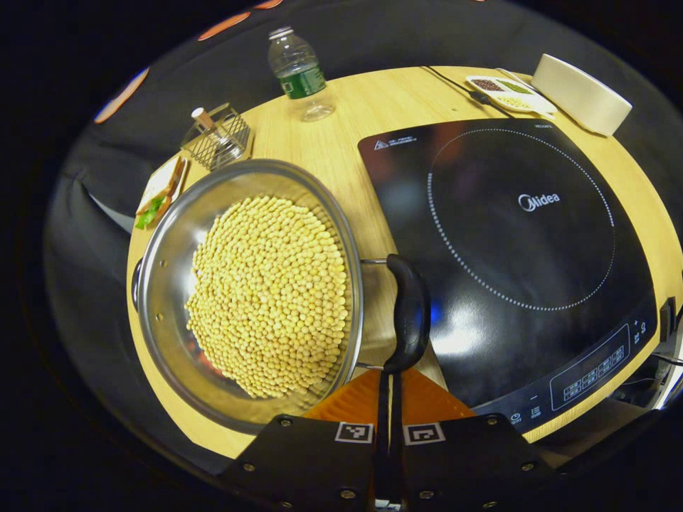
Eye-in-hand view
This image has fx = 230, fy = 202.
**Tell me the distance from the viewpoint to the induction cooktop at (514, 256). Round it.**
12cm

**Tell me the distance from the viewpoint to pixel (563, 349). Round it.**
9cm

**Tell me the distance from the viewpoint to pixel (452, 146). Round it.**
16cm

